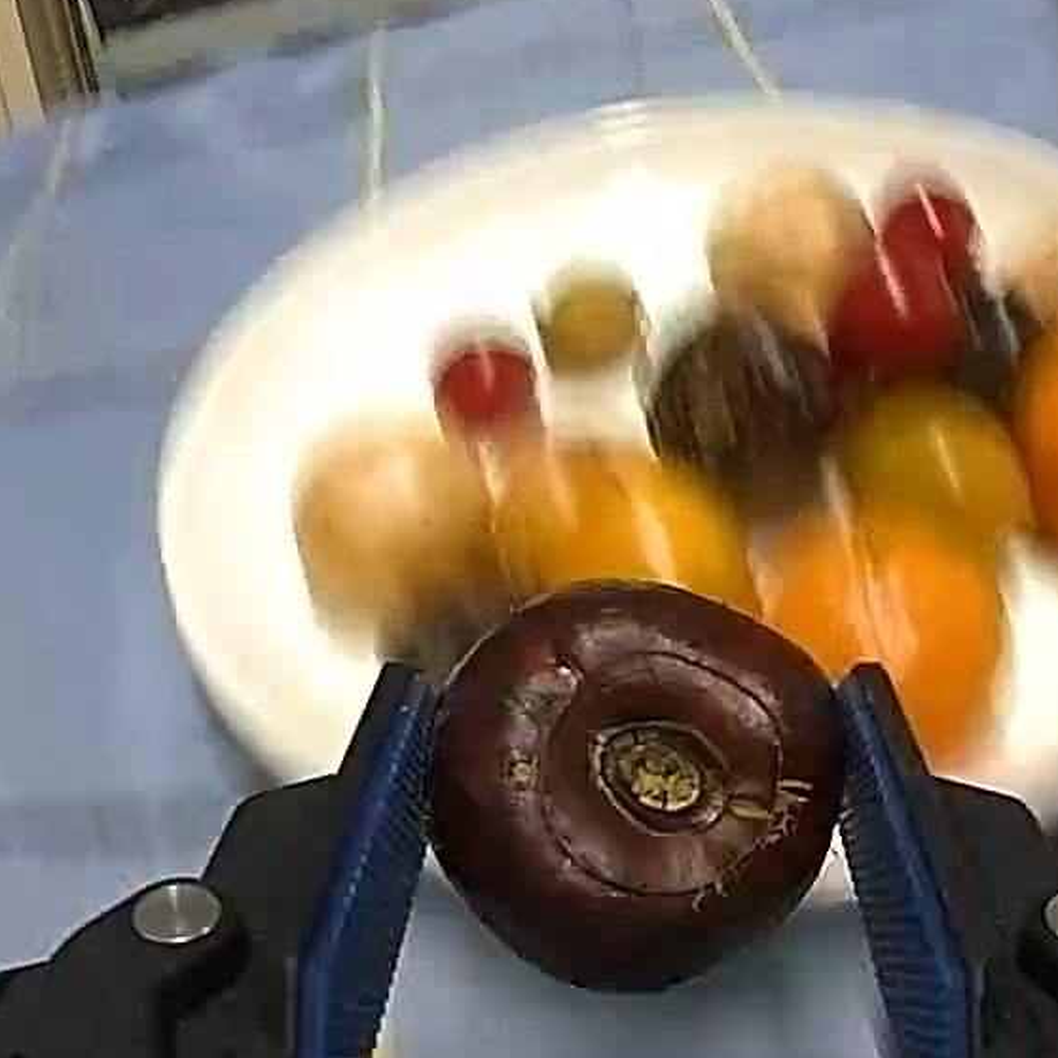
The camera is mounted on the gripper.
How wide is the dark brown fruit seen at x=636, y=753, for grasping purposes?
1: 12 cm
2: 7 cm
3: 4 cm
4: 20 cm
3: 4 cm
